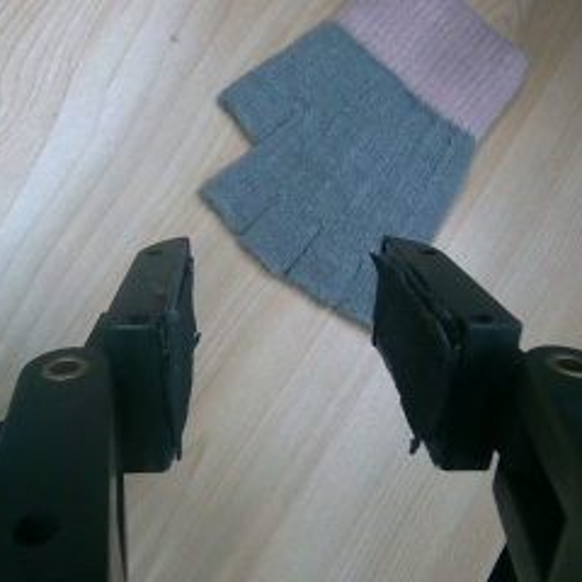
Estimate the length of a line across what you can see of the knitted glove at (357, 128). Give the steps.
Real span ≈ 10.2 cm
Edge pixels: (269, 61), (450, 200)
Apparent span = √((450 - 269)² + (200 - 61)²) = 228 px
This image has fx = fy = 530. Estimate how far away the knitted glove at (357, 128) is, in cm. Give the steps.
Distance from the camera = focal length · real span / apparent span = 530 · 10.2 / 228 = 23.7 cm
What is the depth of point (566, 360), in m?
0.074
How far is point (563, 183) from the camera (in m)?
0.247
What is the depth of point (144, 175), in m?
0.217
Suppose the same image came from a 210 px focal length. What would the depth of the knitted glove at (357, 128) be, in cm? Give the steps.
Distance from the camera = focal length · real span / apparent span = 210 · 10.2 / 228 = 9.4 cm
